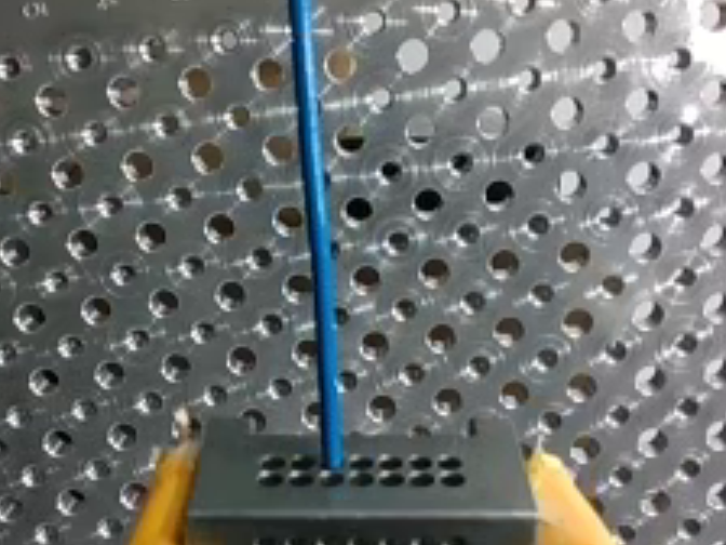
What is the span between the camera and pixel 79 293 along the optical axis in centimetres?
28.5

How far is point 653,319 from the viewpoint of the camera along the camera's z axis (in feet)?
0.943

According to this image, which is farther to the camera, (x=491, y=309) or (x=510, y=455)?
(x=491, y=309)

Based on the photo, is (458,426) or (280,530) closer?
(280,530)

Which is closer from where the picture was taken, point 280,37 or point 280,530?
point 280,530

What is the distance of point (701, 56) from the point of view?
269 millimetres

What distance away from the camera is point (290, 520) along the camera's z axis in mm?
112

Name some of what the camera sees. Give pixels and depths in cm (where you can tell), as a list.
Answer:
- blue cable (309, 173)
- grey connector (361, 497): 11.4 cm

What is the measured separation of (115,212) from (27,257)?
0.030m

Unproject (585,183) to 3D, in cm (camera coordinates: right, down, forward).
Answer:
(6.2, -2.5, 27.7)

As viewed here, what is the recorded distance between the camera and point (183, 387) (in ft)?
0.956

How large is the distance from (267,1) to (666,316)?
143 mm

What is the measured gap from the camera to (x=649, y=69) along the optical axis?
27.0 centimetres

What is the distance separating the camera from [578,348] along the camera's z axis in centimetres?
28.7

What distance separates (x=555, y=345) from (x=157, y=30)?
0.469 ft

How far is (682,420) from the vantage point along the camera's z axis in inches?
11.52

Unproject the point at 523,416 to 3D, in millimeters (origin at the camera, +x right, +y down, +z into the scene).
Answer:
(49, 44, 293)

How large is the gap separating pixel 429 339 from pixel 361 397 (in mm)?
27
